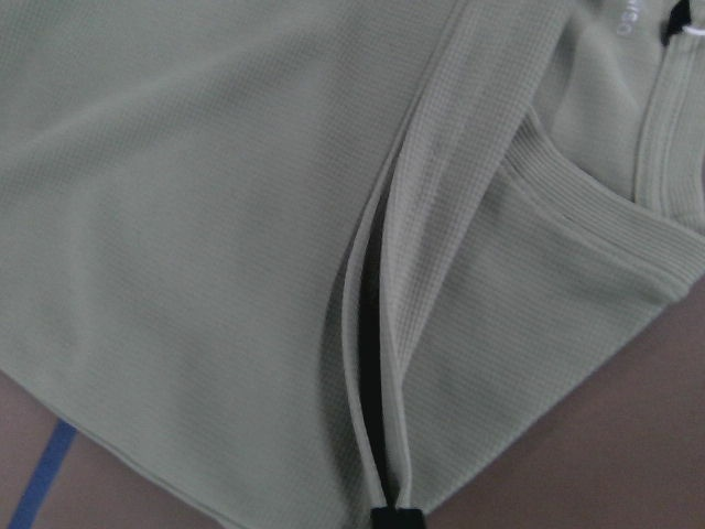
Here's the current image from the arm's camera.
Q1. For this image, determine the depth of point (648, 477). Report lengths in cm.
A1. about 18.3 cm

Q2. How far off is point (80, 172) from whoever took this picture? Report lengths in cm.
A2. about 21.9 cm

Q3. What's the z-distance of point (475, 36) from the camera? Report lengths in cm.
A3. about 20.3 cm

Q4. How far away from the viewer does point (570, 187) sit? Report lengths in cm.
A4. about 19.4 cm

Q5. From where this photo was taken, how far away is point (176, 266)? Report lengths in cm.
A5. about 20.9 cm

